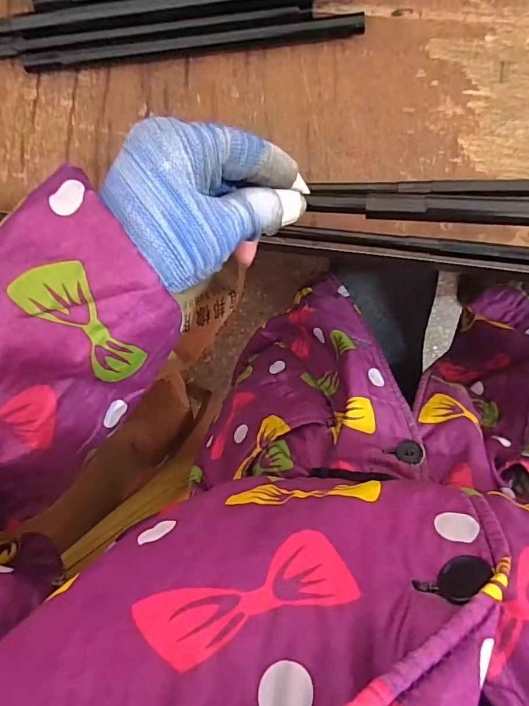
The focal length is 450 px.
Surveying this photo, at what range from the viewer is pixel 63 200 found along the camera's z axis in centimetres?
18.8

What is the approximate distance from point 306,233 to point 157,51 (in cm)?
16.0

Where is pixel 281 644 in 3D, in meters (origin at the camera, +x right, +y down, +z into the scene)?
(0.006, 0.094, 0.148)

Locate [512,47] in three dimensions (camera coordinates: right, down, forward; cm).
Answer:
(15.7, -19.3, 28.2)

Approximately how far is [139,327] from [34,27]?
0.831 ft

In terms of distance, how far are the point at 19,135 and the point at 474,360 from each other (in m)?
0.439

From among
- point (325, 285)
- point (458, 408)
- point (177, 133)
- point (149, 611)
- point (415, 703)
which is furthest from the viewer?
point (325, 285)

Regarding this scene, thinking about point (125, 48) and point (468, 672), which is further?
point (125, 48)

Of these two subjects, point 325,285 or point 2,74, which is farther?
point 325,285

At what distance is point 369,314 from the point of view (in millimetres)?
453

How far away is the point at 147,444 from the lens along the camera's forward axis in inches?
25.35

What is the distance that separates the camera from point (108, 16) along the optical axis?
0.304m

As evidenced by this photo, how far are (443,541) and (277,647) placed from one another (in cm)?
7.5

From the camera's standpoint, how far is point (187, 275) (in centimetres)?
20.7

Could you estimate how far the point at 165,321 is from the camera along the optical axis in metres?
0.214

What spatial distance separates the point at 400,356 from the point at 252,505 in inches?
11.84

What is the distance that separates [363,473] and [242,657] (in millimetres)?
217

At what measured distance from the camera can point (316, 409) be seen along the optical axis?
38.0cm

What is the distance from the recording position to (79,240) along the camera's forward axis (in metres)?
0.188

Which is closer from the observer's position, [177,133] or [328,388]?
[177,133]

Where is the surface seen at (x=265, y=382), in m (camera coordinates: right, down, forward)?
(0.001, 0.028, 0.437)

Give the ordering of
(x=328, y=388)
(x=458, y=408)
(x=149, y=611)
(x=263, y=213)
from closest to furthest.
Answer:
(x=149, y=611)
(x=263, y=213)
(x=458, y=408)
(x=328, y=388)

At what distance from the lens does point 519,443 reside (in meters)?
0.368
